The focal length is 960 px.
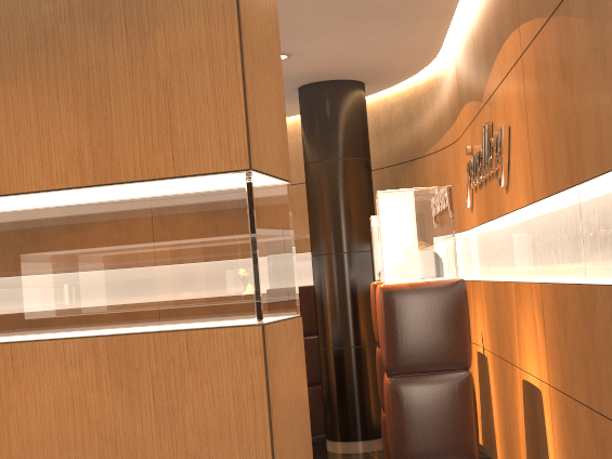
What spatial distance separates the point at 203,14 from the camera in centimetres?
256

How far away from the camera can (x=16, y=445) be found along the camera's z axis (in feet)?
8.68

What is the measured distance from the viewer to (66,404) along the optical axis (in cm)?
261

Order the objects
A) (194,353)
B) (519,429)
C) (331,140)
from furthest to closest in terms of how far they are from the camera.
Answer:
(331,140) > (519,429) > (194,353)

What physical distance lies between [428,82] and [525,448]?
3961 millimetres

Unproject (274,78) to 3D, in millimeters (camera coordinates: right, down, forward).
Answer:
(-91, -439, 2819)

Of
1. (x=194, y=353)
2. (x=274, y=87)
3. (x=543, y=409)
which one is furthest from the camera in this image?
(x=543, y=409)

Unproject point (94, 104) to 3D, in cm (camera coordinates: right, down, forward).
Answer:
(-57, -34, 262)

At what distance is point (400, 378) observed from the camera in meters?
5.06

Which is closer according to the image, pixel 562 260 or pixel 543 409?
pixel 562 260

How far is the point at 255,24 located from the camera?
266 cm

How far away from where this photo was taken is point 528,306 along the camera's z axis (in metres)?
5.17

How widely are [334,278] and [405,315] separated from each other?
3.46 meters

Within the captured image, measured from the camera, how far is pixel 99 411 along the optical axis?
2.59 m

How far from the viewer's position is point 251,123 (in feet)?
8.34

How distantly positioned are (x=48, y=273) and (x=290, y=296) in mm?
678

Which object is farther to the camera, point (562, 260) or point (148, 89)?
point (562, 260)

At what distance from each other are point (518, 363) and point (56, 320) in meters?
3.62

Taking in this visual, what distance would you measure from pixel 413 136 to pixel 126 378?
666 cm

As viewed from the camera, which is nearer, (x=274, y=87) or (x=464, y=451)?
(x=274, y=87)

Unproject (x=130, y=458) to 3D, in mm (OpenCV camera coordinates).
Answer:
(-468, 612, 2567)

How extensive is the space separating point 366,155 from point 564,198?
15.2 feet

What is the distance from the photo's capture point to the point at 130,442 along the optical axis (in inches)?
101
